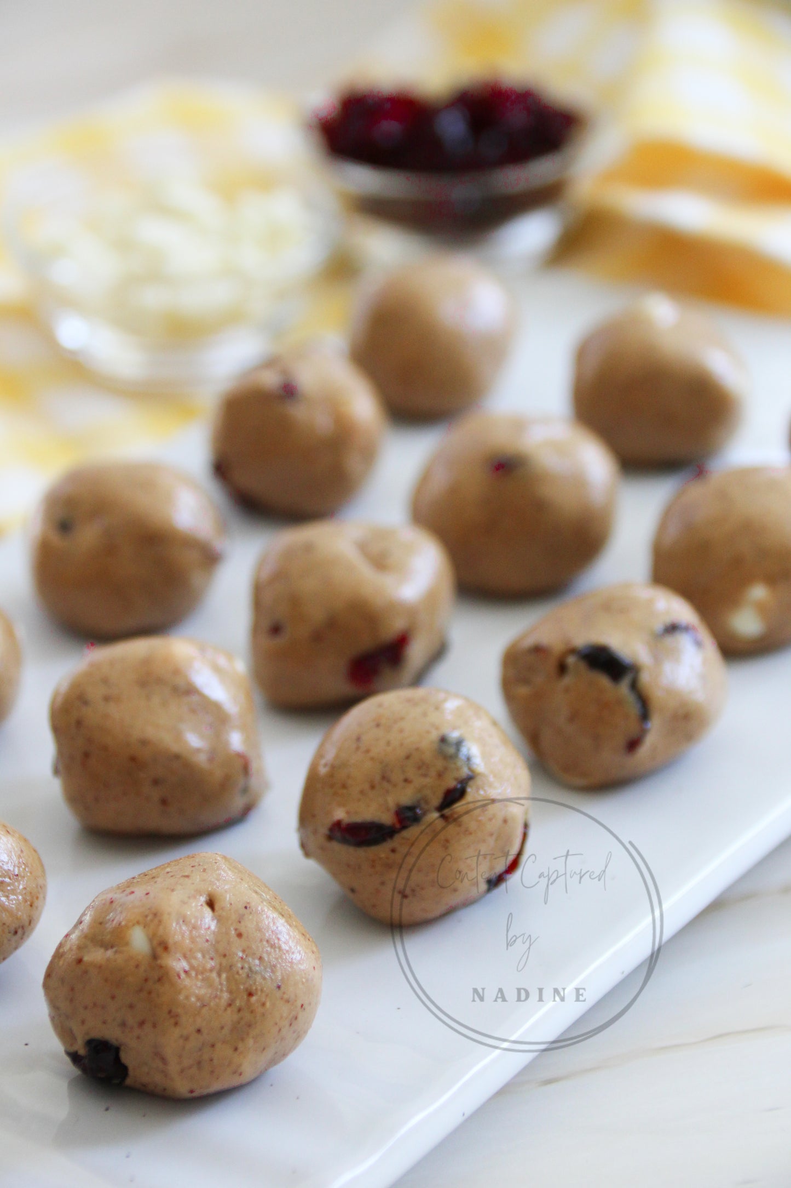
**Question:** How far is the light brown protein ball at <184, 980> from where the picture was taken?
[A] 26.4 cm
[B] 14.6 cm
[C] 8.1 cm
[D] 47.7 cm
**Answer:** [A]

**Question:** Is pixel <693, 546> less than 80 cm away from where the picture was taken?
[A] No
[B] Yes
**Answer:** [B]

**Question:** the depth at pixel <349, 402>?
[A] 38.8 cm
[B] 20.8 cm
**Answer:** [A]

